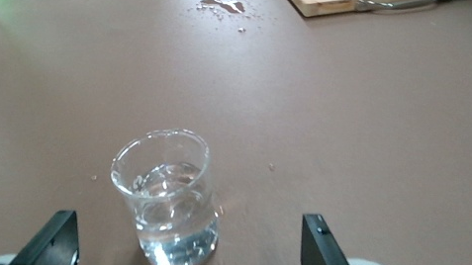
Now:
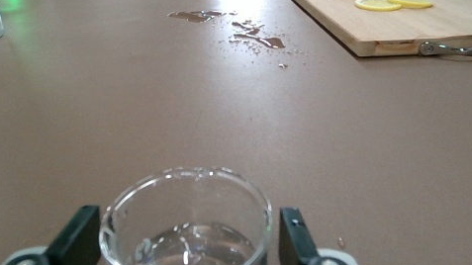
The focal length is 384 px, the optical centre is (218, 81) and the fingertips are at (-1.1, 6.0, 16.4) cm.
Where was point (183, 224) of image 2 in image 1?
[160, 166]
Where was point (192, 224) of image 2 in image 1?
[165, 165]
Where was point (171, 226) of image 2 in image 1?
[153, 167]
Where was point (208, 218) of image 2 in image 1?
[174, 160]
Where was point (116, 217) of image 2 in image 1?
[119, 164]
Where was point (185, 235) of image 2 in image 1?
[162, 172]
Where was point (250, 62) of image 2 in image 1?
[215, 29]
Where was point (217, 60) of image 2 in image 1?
[186, 29]
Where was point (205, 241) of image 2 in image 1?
[174, 175]
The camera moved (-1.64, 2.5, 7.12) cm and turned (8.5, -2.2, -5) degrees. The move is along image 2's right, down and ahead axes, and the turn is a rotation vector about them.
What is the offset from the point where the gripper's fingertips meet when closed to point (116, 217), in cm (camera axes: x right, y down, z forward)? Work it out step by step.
Match in image 1: (119, 164)
Lens distortion: small
Without the rotation = (119, 164) rotated by (-8.5, 2.2, 5) degrees = (121, 216)
Shift in x = 121 - 116 = 5 px, too small to triangulate
Depth ≈ 15.8 cm
Right of the camera = (x - centre x) · depth / focal length = (116 - 218) · 15.8 / 384 = -4.2 cm
Down from the camera = (y - centre y) · depth / focal length = (217 - 81) · 15.8 / 384 = 5.6 cm
From the fingertips = (right, down, depth) - fingertips = (-4.2, 5.6, 15.8) - (-1.1, 6.0, 16.4) = (-3.1, -0.4, -0.6) cm
Between the fingers? maybe
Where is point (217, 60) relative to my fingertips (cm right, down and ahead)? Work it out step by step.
Match in image 1: (186, 29)
Lens distortion: small
Without the rotation = (186, 29) rotated by (-8.5, 2.2, 5) degrees = (203, 84)
Shift in y = 84 - 60 = 24 px
Pixels from centre = 84 - 81 = 3 px
Depth = (focal length · move down - pixels from centre · move ahead) / shift = (384 · 2.5 - 3 · 7.12) / 24 = (960 - 21.36) / 24 = 938.64 / 24 = 39.1 cm
Right of the camera = (x - centre x) · depth / focal length = (217 - 218) · 39.1 / 384 = -0.1 cm
Down from the camera = (y - centre y) · depth / focal length = (60 - 81) · 39.1 / 384 = -2.1 cm
From the fingertips = (right, down, depth) - fingertips = (-0.1, -2.1, 39.1) - (-1.1, 6.0, 16.4) = (1.0, -8.1, 22.7) cm
Between the fingers? no
